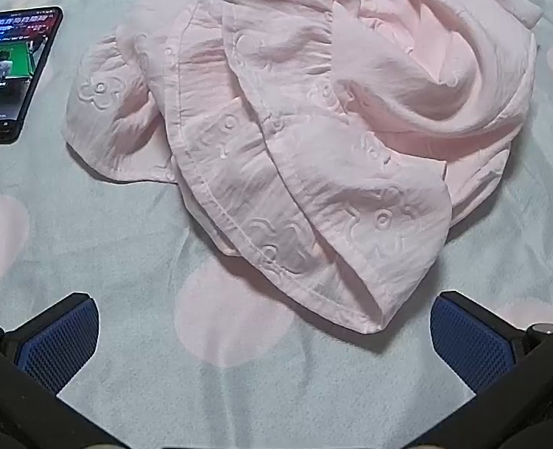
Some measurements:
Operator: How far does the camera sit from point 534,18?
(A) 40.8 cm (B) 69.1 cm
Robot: (A) 40.8 cm
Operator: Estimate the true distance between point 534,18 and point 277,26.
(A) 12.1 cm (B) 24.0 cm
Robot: (B) 24.0 cm
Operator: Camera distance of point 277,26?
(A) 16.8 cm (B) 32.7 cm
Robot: (B) 32.7 cm
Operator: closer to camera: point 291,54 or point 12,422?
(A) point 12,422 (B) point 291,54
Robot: (A) point 12,422
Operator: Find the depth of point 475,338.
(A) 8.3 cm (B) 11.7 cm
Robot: (B) 11.7 cm
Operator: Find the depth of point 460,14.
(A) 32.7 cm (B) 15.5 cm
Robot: (A) 32.7 cm
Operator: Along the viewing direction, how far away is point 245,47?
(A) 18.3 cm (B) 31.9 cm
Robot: (B) 31.9 cm
